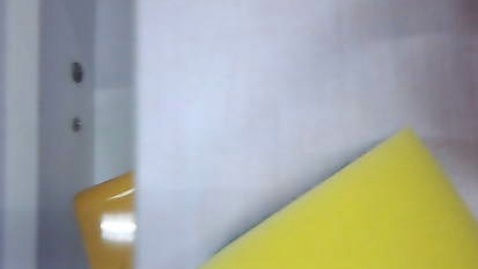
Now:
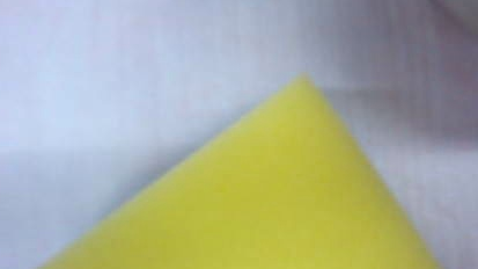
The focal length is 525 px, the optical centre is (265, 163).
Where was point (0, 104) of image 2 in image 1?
[153, 143]
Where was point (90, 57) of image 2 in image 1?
[226, 108]
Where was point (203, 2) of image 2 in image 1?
[318, 67]
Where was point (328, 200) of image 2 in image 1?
[430, 228]
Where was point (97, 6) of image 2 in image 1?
[234, 68]
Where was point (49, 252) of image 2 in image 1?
[185, 262]
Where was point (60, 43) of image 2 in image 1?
[203, 96]
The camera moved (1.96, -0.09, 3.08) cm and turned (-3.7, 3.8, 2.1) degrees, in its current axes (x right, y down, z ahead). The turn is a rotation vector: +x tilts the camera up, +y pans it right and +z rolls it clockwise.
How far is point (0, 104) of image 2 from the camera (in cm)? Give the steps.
In image 1: (153, 143)
Lens distortion: small
Corrected for the turn = (153, 143) rotated by (3.7, -3.8, -2.1) degrees = (114, 113)
Shift in x = 114 - 0 = 114 px
Pixels from centre = 114 - 265 = -151 px
Depth = (focal length * move right - pixels from centre * move ahead) / shift = (525 * 1.96 - (-151) * 3.08) / 114 = (1029 - (-465.08)) / 114 = 1494.08 / 114 = 13.1 cm
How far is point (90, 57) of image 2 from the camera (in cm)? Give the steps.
In image 1: (226, 108)
Lens distortion: small
Corrected for the turn = (226, 108) rotated by (3.7, -3.8, -2.1) degrees = (188, 75)
Shift in x = 188 - 90 = 98 px
Pixels from centre = 188 - 265 = -77 px
Depth = (focal length * move right - pixels from centre * move ahead) / shift = (525 * 1.96 - (-77) * 3.08) / 98 = (1029 - (-237.16)) / 98 = 1266.16 / 98 = 12.9 cm
